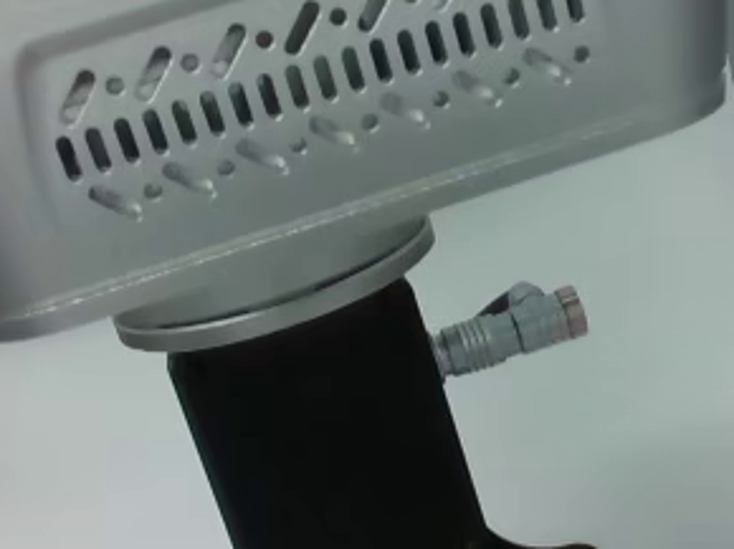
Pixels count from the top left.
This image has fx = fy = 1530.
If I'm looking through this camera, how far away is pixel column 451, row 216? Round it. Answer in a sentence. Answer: Its depth is about 58 centimeters.
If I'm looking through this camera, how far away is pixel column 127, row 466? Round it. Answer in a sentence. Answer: Its depth is about 50 centimeters.
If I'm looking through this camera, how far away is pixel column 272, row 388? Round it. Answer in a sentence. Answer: Its depth is about 24 centimeters.
